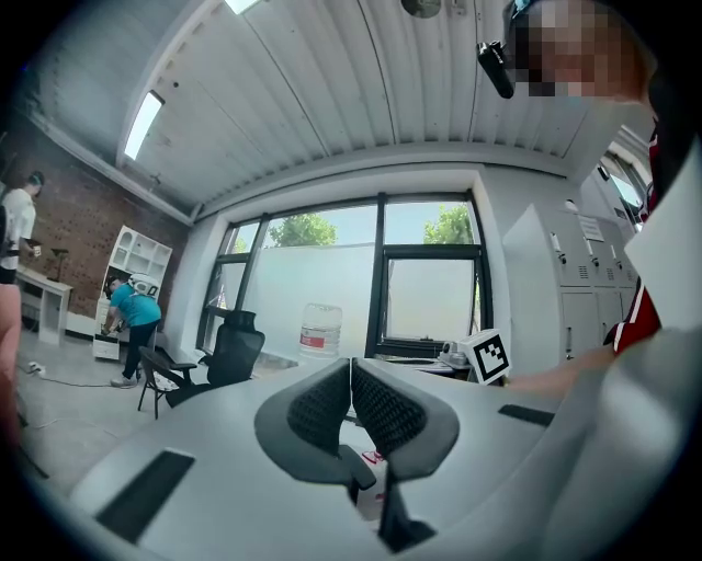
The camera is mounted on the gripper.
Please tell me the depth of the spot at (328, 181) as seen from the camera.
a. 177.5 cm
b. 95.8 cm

a

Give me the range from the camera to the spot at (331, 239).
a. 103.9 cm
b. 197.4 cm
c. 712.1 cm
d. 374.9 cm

b

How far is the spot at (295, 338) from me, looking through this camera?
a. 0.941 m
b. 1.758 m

b

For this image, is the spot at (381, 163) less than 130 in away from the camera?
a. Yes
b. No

a

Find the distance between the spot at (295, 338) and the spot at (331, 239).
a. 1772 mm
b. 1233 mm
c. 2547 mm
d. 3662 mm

b

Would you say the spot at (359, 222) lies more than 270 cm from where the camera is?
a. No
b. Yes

a

